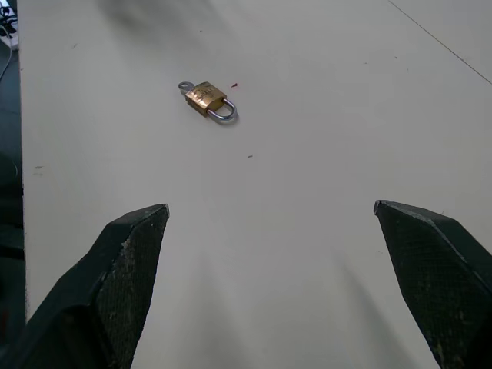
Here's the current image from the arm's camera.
Tell me if the padlock would slide into a 0.5 inches opening without touching the sides.
=> Nope
